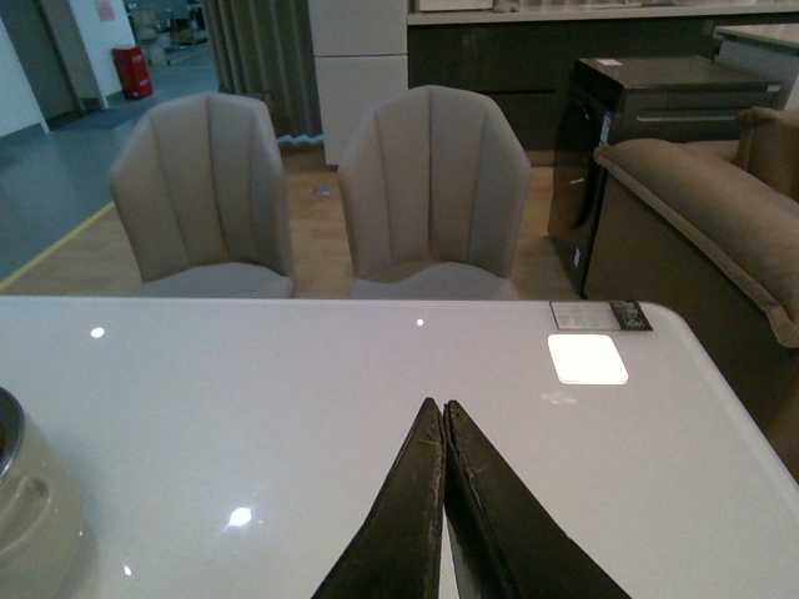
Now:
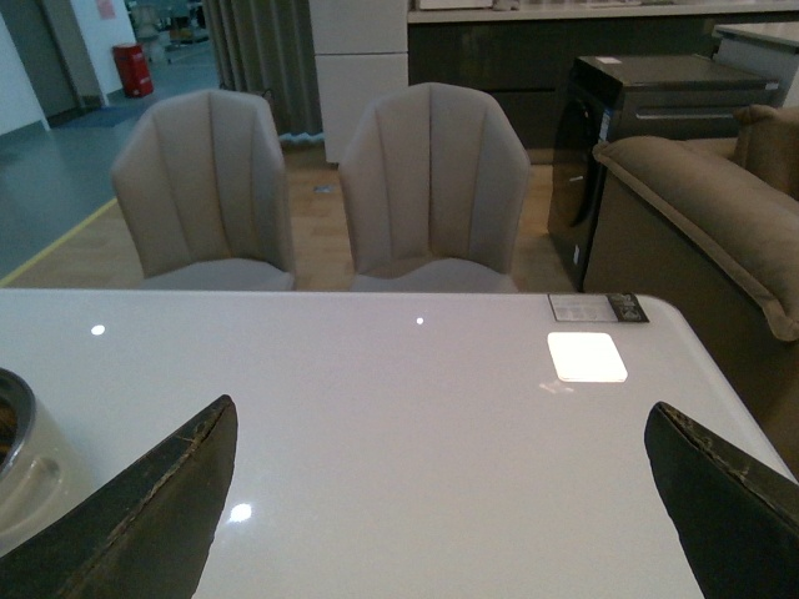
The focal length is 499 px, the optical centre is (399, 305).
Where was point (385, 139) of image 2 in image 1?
[384, 142]
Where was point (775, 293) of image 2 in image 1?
[780, 299]
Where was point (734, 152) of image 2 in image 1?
[736, 155]
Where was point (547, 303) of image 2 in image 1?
[549, 311]
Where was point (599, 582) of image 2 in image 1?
out of view
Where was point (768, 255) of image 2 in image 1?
[771, 259]
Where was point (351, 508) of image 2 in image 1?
[350, 523]
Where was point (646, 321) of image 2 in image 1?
[649, 329]
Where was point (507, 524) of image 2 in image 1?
hidden
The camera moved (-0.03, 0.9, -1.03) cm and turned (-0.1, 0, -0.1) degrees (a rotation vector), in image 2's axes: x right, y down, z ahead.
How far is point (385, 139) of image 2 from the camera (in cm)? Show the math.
Match in image 1: (384, 142)
Lens distortion: small
Without the rotation = (384, 142) rotated by (0.1, 0, 0.1) degrees = (384, 141)
Parallax in y = 141 - 139 = 2 px, too small to triangulate
Estimated depth ~ 116.6 cm
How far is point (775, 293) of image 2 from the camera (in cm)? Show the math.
Match in image 1: (780, 299)
Lens distortion: small
Without the rotation = (780, 299) rotated by (0.1, 0, 0.1) degrees = (780, 299)
Parallax in y = 299 - 293 = 6 px, too small to triangulate
Estimated depth ~ 93.7 cm
